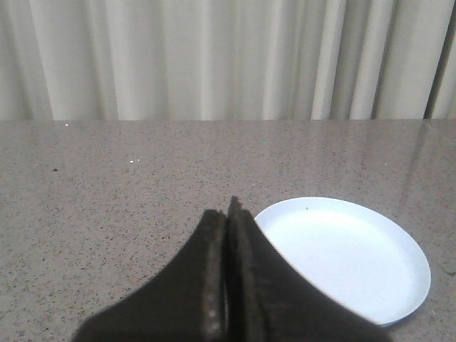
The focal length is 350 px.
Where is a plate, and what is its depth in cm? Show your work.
Position in the image: (350, 259)
Endpoints: (277, 203), (424, 301)
Size in pixels = sqrt((424 - 277)^2 + (301 - 203)^2) = 177 px
True size ≈ 18.4 cm
Distance = focal length * true size / size in pixels = 350 * 18.4 / 177 = 36.4 cm
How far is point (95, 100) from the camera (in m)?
0.757
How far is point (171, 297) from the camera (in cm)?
6.7
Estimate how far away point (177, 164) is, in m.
0.572
